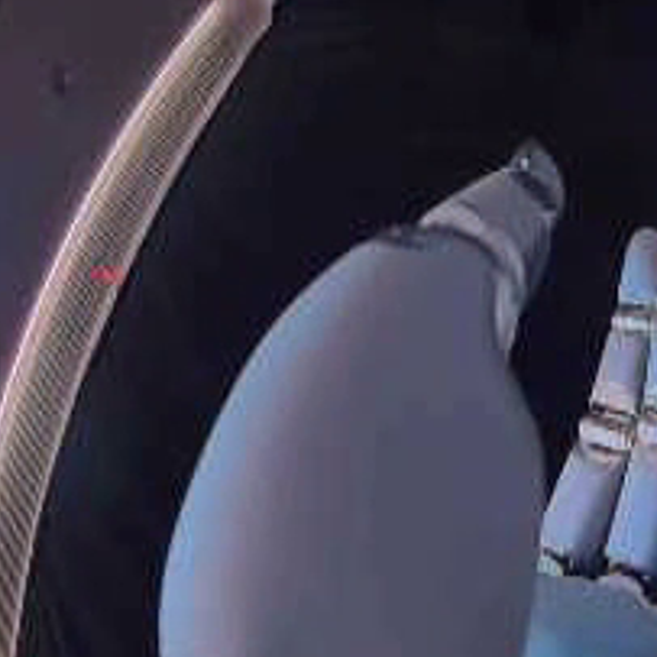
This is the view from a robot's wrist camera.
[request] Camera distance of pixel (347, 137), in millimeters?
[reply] It's about 1012 millimeters away.
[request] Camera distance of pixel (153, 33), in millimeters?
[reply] It's about 1370 millimeters away.
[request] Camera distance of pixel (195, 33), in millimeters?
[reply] It's about 1442 millimeters away.
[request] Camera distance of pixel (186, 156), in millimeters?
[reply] It's about 1491 millimeters away.
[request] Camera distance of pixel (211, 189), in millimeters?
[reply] It's about 1308 millimeters away.
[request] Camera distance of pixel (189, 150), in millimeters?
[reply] It's about 1496 millimeters away.
